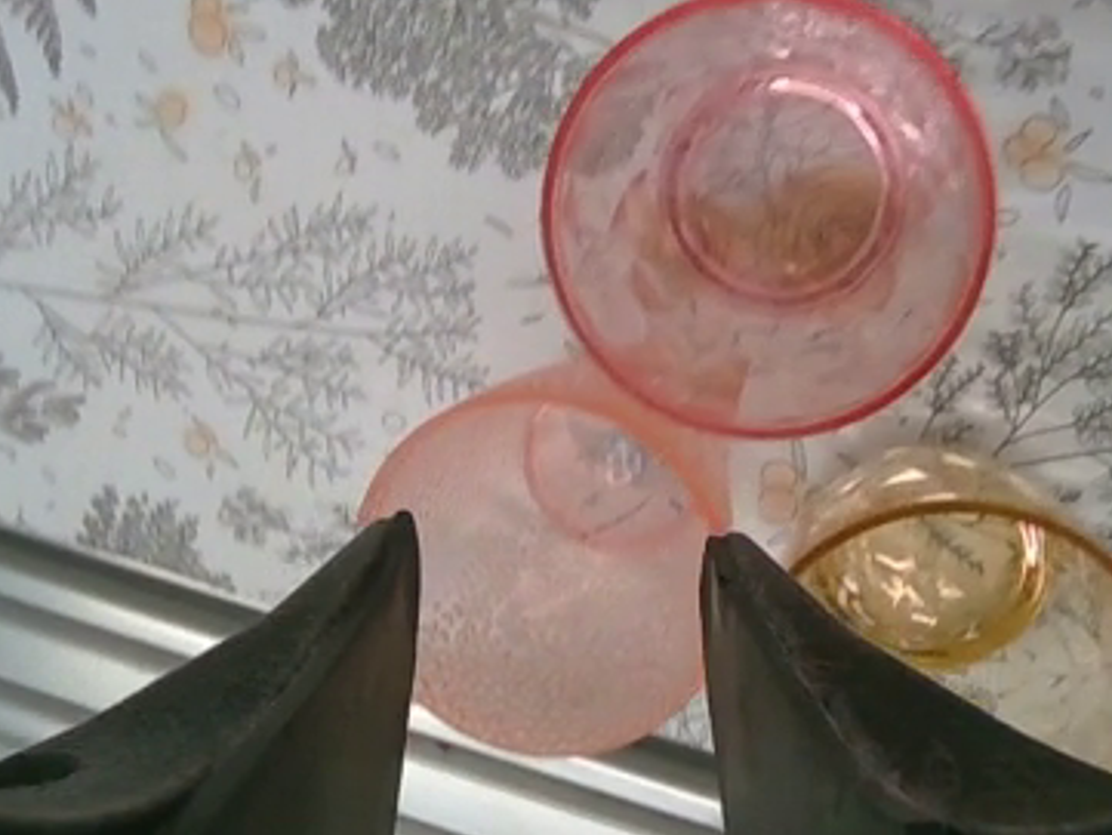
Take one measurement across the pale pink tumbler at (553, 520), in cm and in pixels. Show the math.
Physical size ≈ 7.6 cm
Endpoints: (508, 381), (627, 744)
Size in the image = √((627 - 508)² + (744 - 381)²) = 382 px
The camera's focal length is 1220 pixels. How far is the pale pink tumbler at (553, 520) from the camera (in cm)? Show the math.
Distance from the camera = focal length × physical size / size in the image = 1220 × 7.6 / 382 = 24.3 cm
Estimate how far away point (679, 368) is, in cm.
25.5
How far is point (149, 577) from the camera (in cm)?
37.5
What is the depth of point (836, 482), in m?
0.315
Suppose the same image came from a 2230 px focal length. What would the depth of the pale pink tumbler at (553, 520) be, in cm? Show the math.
Distance from the camera = focal length × physical size / size in the image = 2230 × 7.6 / 382 = 44.4 cm
